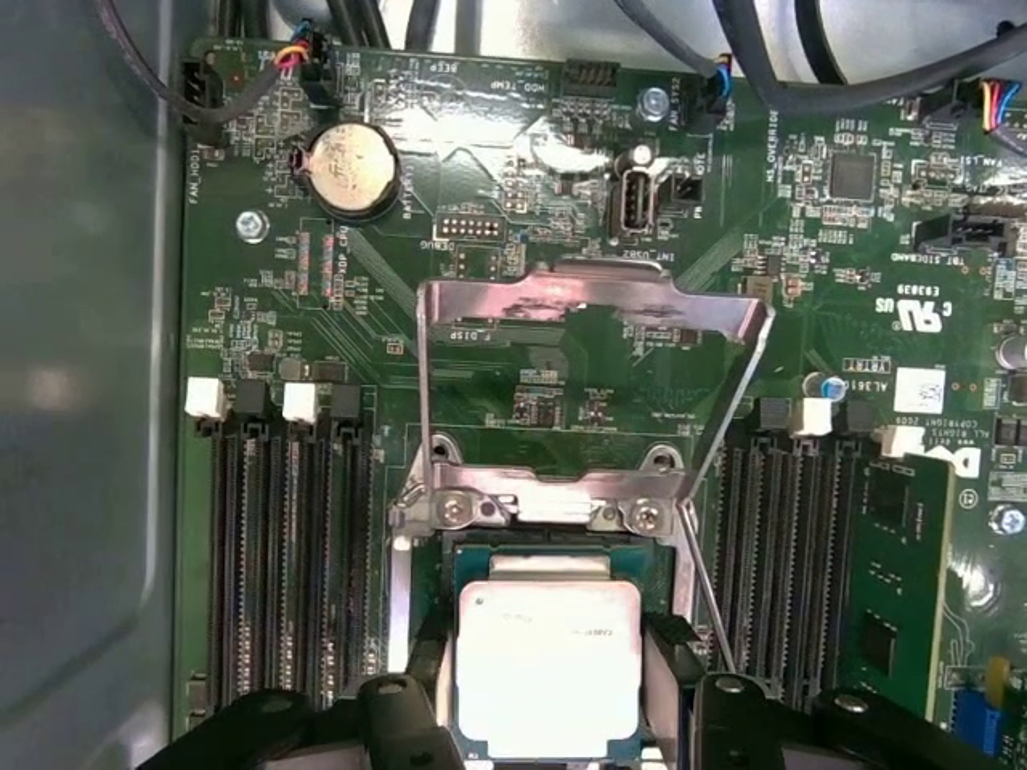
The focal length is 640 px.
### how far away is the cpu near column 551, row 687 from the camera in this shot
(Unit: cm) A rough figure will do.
15 centimetres

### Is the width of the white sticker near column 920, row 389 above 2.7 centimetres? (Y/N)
N

